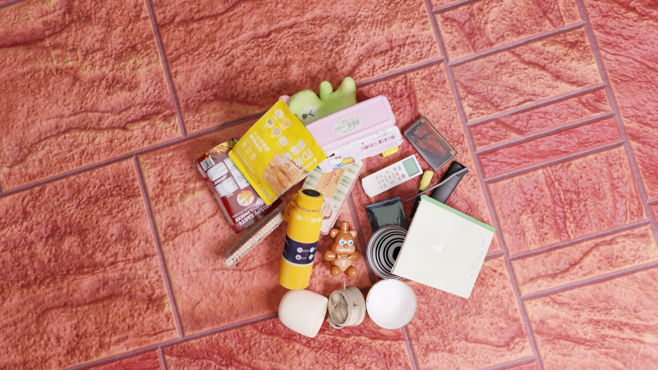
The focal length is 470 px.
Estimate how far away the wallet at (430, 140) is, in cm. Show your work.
Opposite edges: (413, 123), (446, 163)
True size ≈ 12.5 cm
Apparent size = √((446 − 413)² + (163 − 123)²) = 52 px
Depth = focal length × true size ÷ apparent size = 470 × 12.5 ÷ 52 = 113.0 cm
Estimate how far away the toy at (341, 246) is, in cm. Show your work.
Opposite edges: (342, 221), (339, 275)
True size ≈ 12.9 cm
Apparent size = √((342 − 339)² + (275 − 221)²) = 54 px
Depth = focal length × true size ÷ apparent size = 470 × 12.9 ÷ 54 = 112.3 cm
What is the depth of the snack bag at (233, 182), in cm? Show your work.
Opposite edges: (210, 149), (259, 219)
True size ≈ 20.9 cm
Apparent size = √((259 − 210)² + (219 − 149)²) = 85 px
Depth = focal length × true size ÷ apparent size = 470 × 20.9 ÷ 85 = 115.6 cm
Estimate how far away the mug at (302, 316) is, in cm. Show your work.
Opposite edges: (280, 302), (324, 320)
True size ≈ 11.3 cm
Apparent size = √((324 − 280)² + (320 − 302)²) = 48 px
Depth = focal length × true size ÷ apparent size = 470 × 11.3 ÷ 48 = 110.6 cm
